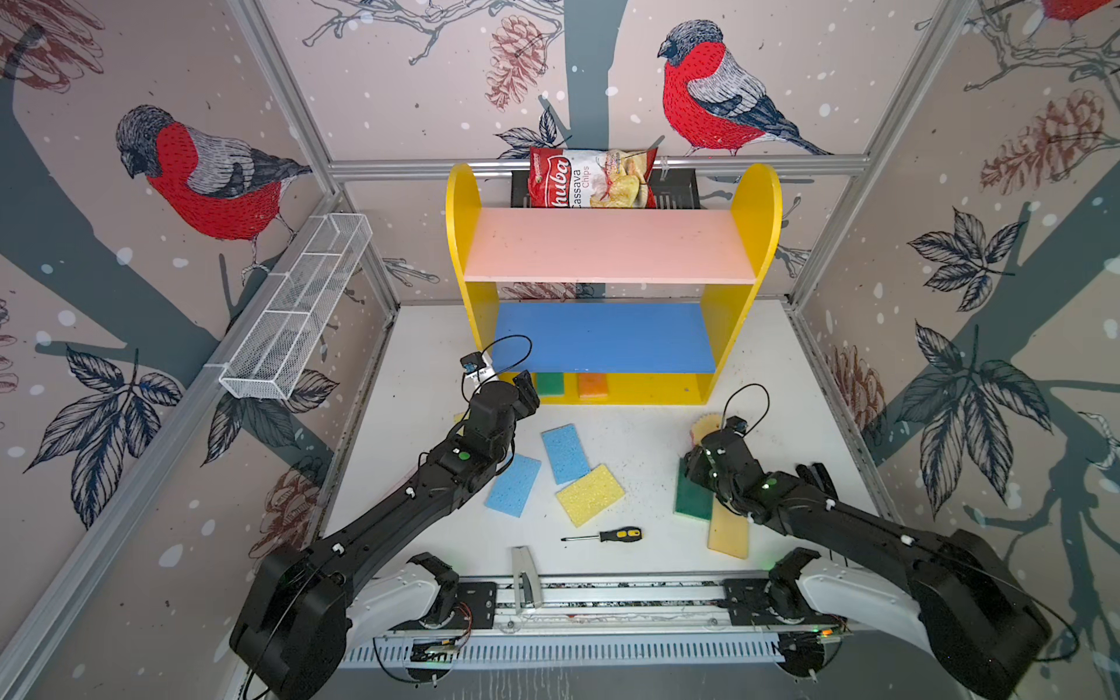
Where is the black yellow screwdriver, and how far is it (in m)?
(624, 534), 0.810 m
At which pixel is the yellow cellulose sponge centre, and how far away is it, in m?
(591, 493), 0.870 m
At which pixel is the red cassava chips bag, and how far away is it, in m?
(560, 178), 0.884 m
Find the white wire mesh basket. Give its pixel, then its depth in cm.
(274, 354), 72.1 cm
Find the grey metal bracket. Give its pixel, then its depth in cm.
(522, 561), 77.7 cm
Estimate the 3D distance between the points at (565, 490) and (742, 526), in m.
0.354
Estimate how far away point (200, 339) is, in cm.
66.7
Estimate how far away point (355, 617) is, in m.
0.478
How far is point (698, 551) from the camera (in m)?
0.807
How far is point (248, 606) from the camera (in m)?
0.420
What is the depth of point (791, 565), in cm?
67.0
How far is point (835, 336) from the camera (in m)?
1.122
